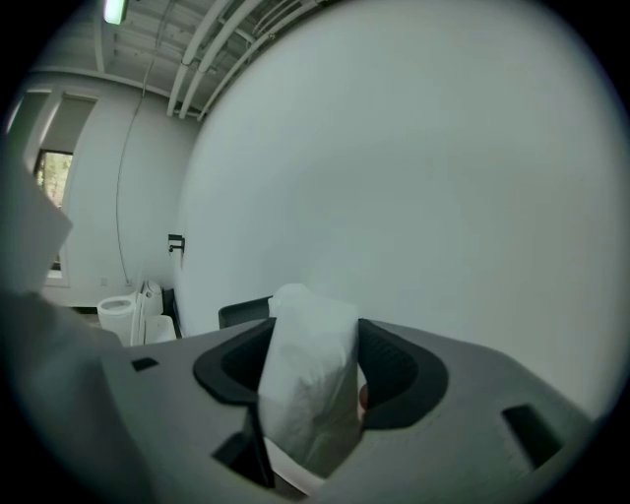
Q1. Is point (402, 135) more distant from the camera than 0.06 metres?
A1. yes

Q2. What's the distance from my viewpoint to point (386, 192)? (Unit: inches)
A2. Its depth is about 5.5 inches.

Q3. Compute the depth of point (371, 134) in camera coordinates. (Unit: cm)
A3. I'd say 15.0 centimetres.

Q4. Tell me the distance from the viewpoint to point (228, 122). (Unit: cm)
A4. Close to 51.4 centimetres.

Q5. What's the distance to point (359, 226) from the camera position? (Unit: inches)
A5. Roughly 6.1 inches.

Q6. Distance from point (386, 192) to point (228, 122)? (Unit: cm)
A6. Approximately 80.7 centimetres.

